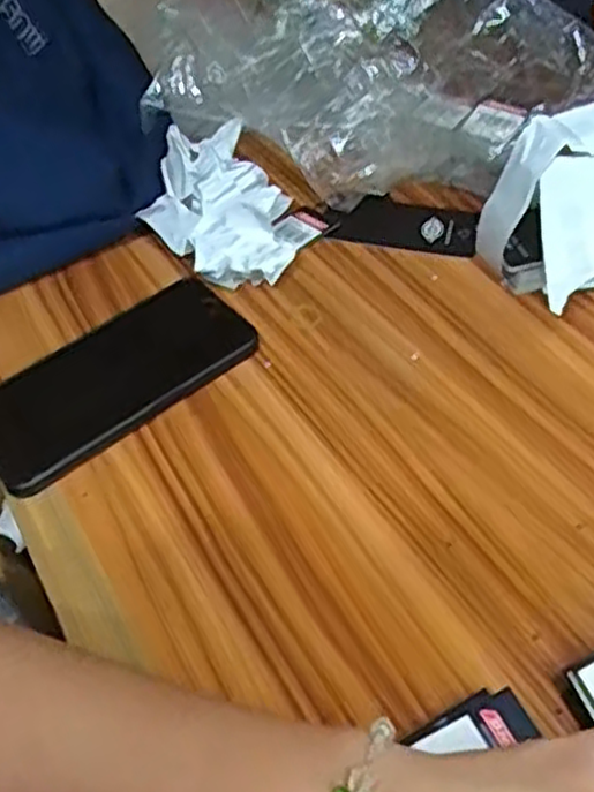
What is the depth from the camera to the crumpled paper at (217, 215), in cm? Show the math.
Edge pixels: (232, 121), (232, 288)
Actual size across the view ≈ 11.4 cm
Apparent size = 288 − 121 = 167 px
Focal length ≈ 830 px
Depth = focal length × actual size / apparent size = 830 × 11.4 / 167 = 56.7 cm
